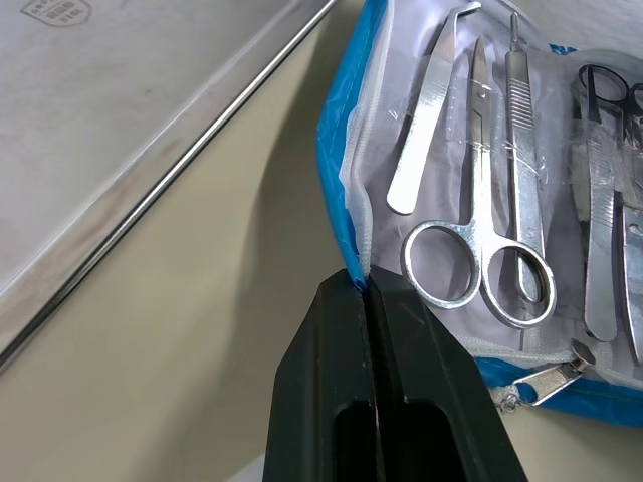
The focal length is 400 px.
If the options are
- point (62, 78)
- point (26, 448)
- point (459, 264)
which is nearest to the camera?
point (26, 448)

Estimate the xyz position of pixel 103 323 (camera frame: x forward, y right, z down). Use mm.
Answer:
(97, -53, 20)

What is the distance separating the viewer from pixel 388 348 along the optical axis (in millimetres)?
67

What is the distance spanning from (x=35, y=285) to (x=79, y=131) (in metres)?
0.056

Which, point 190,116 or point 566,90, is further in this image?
point 566,90

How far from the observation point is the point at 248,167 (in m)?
0.122

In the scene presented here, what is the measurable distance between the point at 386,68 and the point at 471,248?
66 millimetres

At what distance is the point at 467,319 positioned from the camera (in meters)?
0.104

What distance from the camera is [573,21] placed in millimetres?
193

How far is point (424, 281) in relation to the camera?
0.105 metres

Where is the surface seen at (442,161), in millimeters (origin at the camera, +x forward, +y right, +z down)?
(122, 37, -25)

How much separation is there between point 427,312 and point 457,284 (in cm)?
3.8

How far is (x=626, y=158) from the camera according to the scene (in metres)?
0.134

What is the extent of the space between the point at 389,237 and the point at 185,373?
6.2 cm

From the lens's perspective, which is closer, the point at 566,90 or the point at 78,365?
the point at 78,365

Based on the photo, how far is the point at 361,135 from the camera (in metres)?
0.114

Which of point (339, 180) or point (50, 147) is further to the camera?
point (50, 147)

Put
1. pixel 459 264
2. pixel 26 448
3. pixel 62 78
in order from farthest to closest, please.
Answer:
1. pixel 62 78
2. pixel 459 264
3. pixel 26 448

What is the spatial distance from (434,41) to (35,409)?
16.1 centimetres

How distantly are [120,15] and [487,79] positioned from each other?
0.468ft

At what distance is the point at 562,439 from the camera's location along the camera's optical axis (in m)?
0.100

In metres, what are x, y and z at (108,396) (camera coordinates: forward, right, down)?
(0.090, -0.049, 0.035)

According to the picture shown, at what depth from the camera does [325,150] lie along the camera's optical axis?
104 millimetres
